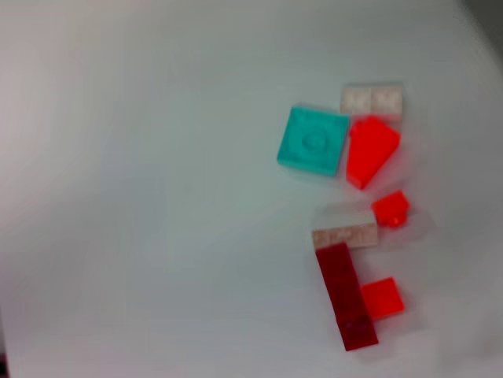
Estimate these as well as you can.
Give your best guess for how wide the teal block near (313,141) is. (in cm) Looks like 3.1 cm.
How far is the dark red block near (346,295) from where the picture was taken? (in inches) About 8.7 in.
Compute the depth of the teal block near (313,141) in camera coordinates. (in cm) It's roughly 24.7 cm from the lens.
